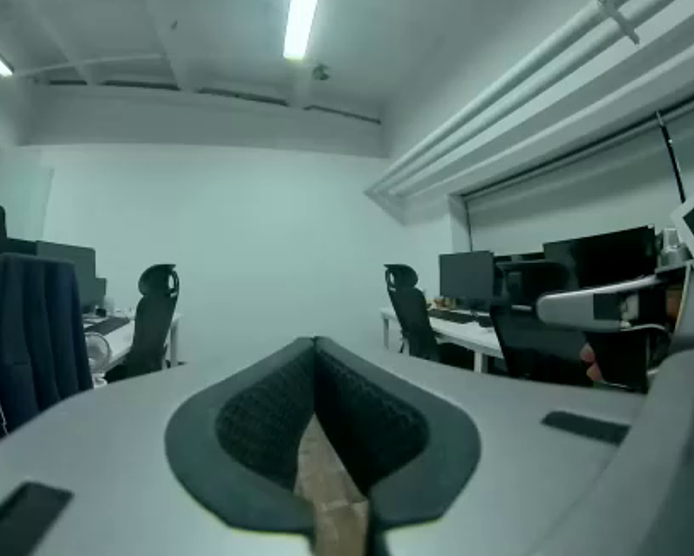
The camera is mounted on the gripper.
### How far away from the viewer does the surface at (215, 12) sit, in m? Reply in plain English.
It's 1.49m away.

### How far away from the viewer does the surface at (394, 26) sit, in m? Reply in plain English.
It's 1.89m away.

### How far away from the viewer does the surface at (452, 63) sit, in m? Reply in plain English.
It's 2.11m away.

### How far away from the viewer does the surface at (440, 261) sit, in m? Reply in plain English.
It's 2.22m away.

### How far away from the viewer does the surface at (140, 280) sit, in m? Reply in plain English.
It's 1.10m away.

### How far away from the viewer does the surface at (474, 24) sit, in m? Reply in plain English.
It's 1.69m away.

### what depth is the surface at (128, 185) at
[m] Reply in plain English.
I'd estimate 2.41m.

